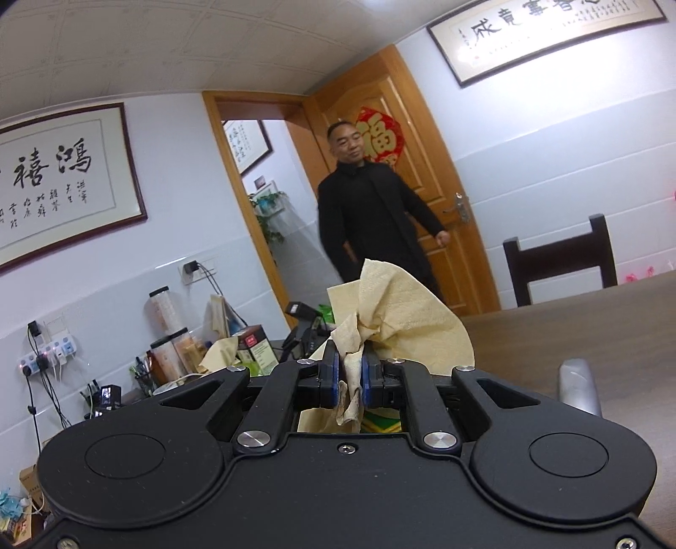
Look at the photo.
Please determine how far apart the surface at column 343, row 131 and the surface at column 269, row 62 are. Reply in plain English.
Measured in 3D, the distance from the surface at column 343, row 131 to the surface at column 269, row 62 is 71 centimeters.
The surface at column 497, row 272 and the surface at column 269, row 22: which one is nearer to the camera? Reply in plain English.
Of the surface at column 497, row 272 and the surface at column 269, row 22, the one in front from the camera's view is the surface at column 269, row 22.
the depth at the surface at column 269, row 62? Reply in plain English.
Along the camera's viewing axis, the surface at column 269, row 62 is 145 centimeters out.
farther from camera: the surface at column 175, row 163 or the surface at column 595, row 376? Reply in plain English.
Between the surface at column 595, row 376 and the surface at column 175, row 163, the one that lies farther from the camera is the surface at column 175, row 163.
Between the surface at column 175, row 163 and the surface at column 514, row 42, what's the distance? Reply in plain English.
Straight-line distance, the surface at column 175, row 163 to the surface at column 514, row 42: 193 centimeters.
